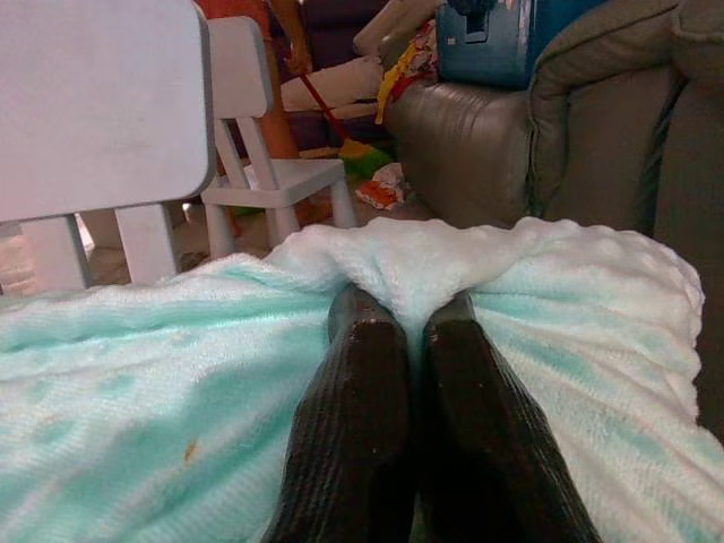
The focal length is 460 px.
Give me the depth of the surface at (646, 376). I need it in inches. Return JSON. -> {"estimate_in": 4.2}
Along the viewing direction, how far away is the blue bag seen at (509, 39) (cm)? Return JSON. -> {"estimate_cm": 83.6}
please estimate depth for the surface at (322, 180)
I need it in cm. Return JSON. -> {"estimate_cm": 116.6}
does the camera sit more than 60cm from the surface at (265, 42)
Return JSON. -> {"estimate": true}
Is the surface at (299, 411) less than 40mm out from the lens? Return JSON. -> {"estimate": false}
